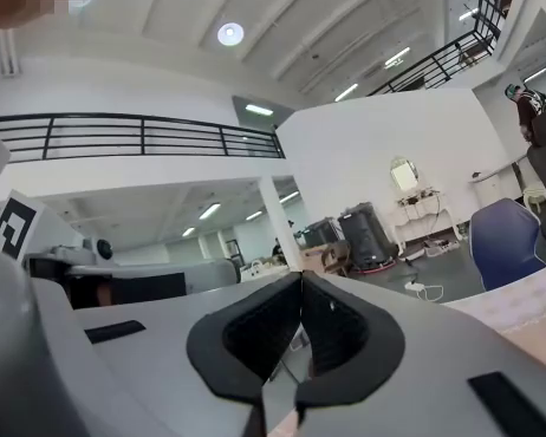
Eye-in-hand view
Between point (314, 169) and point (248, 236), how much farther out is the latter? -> 4.27 meters.
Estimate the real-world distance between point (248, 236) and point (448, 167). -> 7.02 meters.
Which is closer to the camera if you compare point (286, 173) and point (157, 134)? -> Point (157, 134).
